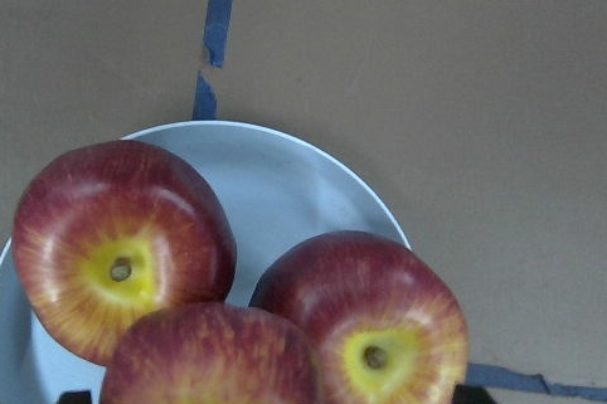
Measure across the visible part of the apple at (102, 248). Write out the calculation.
Real size ~ 6.8 cm
Edges: (25, 290), (212, 189)
Size in pixels = sqrt((212 - 25)**2 + (290 - 189)**2) = 213 px
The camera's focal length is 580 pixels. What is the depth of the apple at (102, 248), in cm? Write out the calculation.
Distance = focal length * real size / size in pixels = 580 * 6.8 / 213 = 18.5 cm
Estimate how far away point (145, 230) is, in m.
0.182
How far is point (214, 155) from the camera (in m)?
0.239
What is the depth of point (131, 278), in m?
0.183
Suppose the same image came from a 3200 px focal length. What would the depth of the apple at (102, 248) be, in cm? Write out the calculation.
Distance = focal length * real size / size in pixels = 3200 * 6.8 / 213 = 102.2 cm
